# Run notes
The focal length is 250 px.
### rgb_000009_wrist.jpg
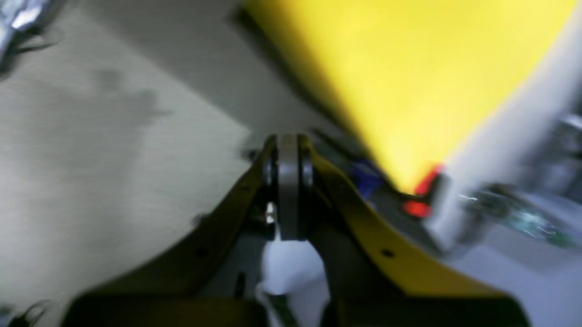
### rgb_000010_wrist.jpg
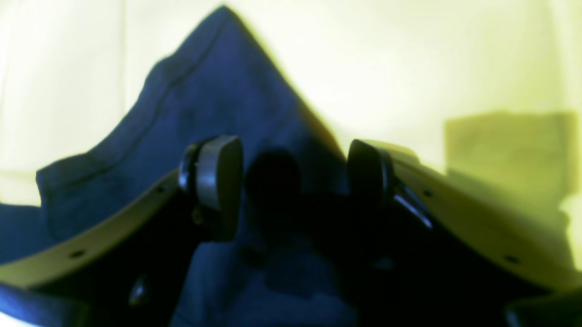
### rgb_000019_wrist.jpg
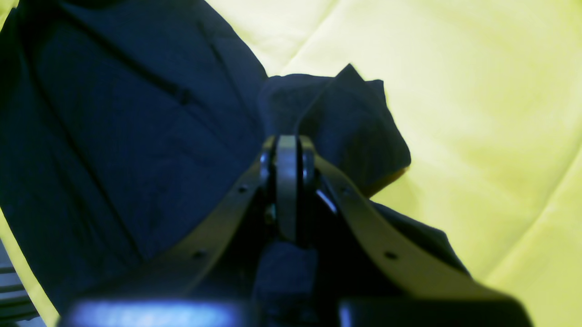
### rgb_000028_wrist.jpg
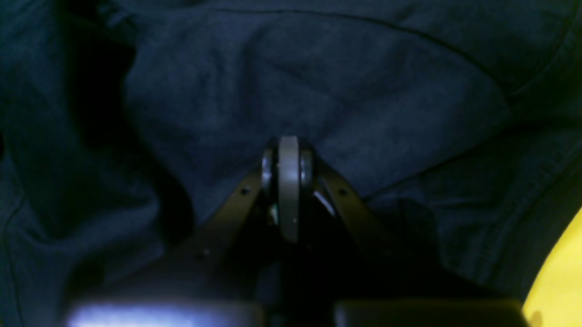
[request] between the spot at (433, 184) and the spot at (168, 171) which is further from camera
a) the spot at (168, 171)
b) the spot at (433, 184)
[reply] a
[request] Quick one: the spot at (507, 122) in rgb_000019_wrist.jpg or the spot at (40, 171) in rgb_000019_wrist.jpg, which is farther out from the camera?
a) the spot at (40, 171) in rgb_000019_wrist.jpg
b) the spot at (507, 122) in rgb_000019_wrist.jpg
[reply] a
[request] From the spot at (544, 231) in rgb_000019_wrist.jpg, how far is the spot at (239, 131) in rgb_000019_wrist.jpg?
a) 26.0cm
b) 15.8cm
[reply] a
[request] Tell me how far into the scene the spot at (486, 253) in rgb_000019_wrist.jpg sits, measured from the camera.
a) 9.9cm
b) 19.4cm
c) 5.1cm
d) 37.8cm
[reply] b
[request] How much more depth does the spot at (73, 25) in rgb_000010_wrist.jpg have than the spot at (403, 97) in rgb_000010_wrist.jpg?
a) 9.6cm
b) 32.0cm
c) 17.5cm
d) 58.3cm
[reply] a
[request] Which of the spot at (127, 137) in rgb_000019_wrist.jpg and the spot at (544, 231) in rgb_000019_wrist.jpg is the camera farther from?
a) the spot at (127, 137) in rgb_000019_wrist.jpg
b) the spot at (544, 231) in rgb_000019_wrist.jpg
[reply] a
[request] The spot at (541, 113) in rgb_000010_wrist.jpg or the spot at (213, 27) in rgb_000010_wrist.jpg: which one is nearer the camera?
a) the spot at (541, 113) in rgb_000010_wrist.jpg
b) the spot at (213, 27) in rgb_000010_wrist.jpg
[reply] a
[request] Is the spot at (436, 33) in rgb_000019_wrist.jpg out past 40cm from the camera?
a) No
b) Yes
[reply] a
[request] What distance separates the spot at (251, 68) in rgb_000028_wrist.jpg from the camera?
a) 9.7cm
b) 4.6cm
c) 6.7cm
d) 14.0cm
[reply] d
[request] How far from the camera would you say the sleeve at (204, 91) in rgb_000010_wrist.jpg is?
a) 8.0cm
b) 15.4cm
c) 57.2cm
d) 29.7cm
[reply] b
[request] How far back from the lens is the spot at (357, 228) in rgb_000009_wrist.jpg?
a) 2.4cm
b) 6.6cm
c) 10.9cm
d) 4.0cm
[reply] b
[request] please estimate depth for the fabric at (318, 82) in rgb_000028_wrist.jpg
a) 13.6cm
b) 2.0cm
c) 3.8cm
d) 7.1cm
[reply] a
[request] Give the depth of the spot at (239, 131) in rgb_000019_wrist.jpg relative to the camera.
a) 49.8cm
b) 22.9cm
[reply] b
